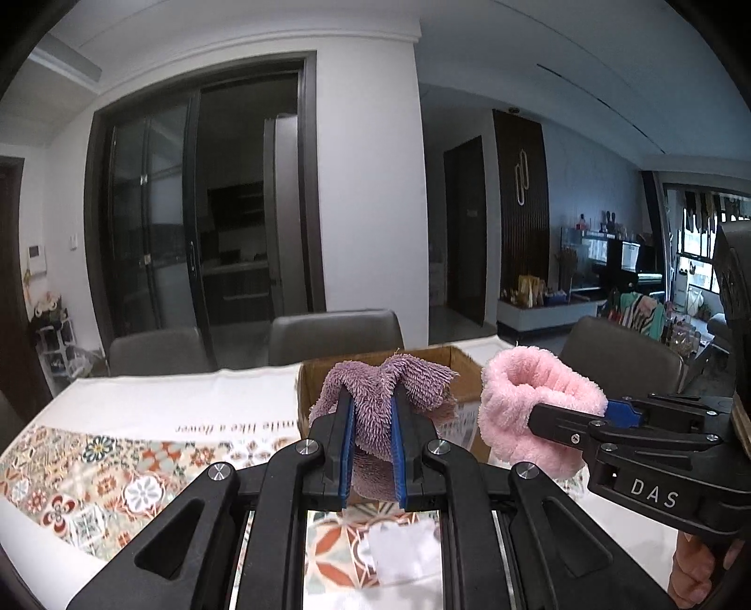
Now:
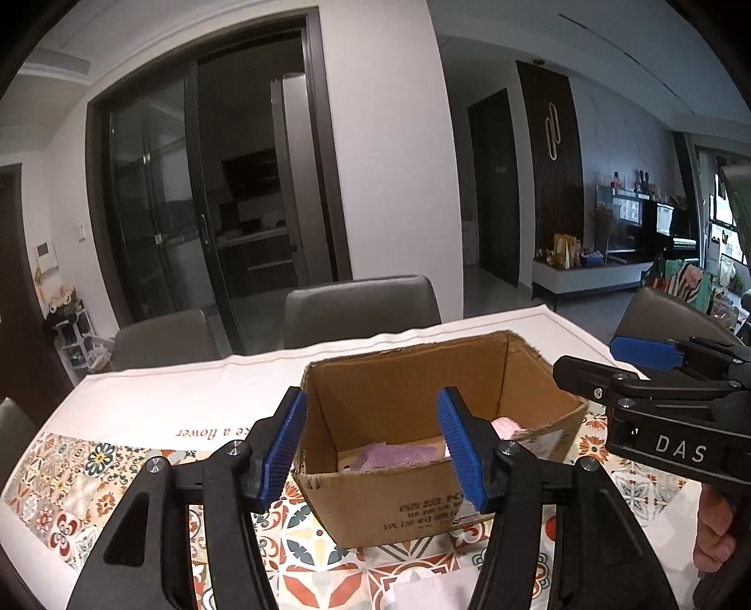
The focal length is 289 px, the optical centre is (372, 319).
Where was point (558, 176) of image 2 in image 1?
[524, 220]
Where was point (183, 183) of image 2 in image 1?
[175, 207]
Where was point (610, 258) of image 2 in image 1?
[573, 296]
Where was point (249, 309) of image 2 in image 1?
[223, 337]
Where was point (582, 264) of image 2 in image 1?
[545, 303]
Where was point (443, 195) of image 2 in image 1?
[413, 238]
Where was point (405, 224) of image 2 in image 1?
[377, 264]
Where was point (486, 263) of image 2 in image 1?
[453, 303]
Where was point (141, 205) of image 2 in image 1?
[133, 224]
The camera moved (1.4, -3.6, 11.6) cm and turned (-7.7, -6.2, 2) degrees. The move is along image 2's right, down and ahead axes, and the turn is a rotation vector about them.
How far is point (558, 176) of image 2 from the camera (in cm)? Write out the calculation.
Same point in image 1: (524, 220)
Lens distortion: too large to triangulate
Depth ≈ 199.7 cm
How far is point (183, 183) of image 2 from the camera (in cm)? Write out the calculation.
Same point in image 1: (175, 207)
Lens distortion: too large to triangulate
Depth ≈ 120.7 cm
